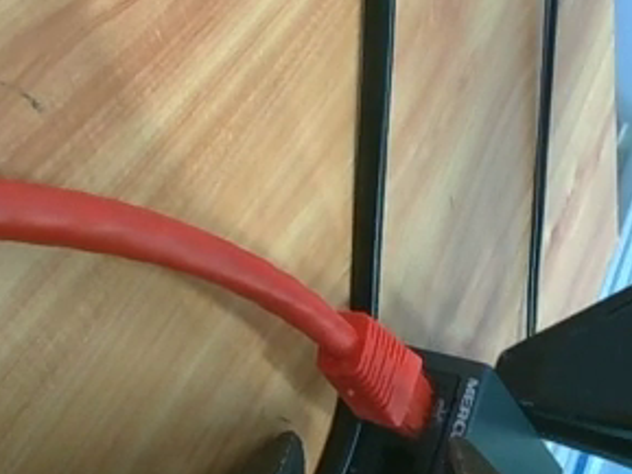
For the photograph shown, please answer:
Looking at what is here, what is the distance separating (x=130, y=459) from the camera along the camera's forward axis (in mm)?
113

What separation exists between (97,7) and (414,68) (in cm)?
8.5

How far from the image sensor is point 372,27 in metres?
0.151

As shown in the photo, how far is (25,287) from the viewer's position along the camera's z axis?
0.310ft

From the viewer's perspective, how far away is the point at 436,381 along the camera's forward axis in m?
0.159

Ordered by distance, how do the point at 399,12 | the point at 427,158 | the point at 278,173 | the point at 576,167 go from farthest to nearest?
the point at 576,167, the point at 427,158, the point at 399,12, the point at 278,173

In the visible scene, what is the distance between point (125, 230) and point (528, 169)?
172 mm

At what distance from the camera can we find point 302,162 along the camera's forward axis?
5.51 inches

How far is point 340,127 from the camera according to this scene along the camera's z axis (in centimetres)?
14.9

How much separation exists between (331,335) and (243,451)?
25 millimetres

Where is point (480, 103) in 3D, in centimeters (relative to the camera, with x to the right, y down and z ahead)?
(3.9, -3.1, 20.4)

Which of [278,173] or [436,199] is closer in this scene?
[278,173]

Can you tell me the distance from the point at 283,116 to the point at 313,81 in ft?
0.033

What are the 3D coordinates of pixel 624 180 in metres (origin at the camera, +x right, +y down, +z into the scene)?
(0.146, -0.027, 0.400)

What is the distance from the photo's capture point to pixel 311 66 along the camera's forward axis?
13.8 cm

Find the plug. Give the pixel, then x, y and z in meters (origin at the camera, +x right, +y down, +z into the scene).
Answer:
(381, 374), at (0.011, 0.023, 0.141)

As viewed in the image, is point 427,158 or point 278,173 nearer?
point 278,173

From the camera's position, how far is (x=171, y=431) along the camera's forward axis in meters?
0.120
